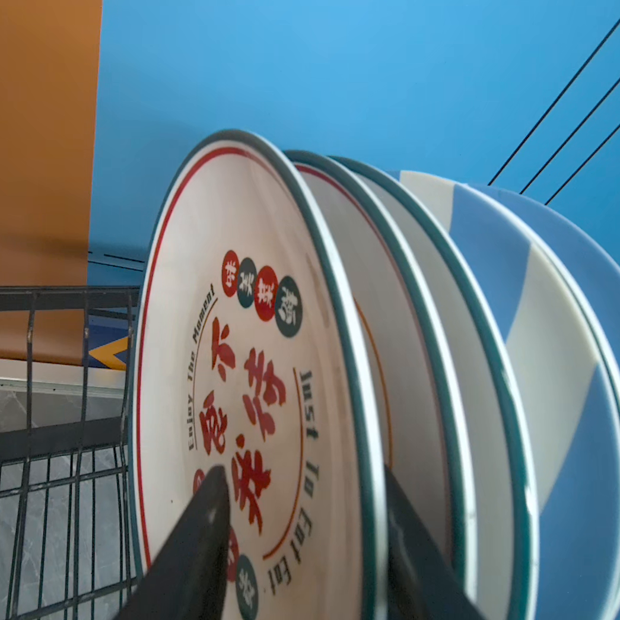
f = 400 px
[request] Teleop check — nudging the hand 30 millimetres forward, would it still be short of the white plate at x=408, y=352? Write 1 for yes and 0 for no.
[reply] 0
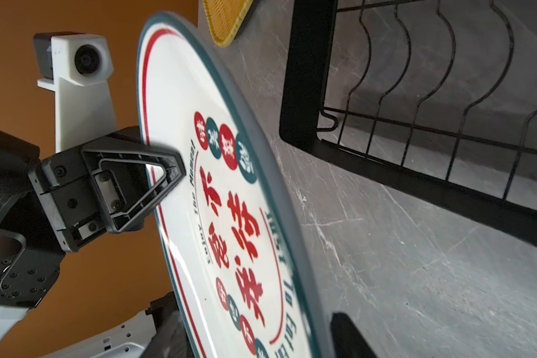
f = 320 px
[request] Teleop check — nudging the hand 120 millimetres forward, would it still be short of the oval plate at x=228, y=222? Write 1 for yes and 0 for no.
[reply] 0
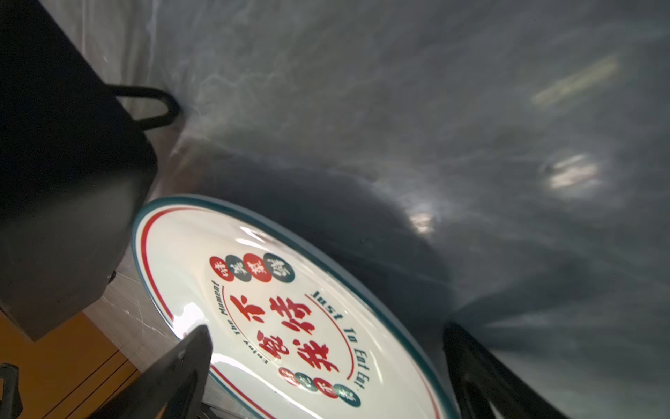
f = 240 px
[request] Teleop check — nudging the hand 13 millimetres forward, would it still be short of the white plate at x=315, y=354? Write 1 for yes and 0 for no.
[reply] 1
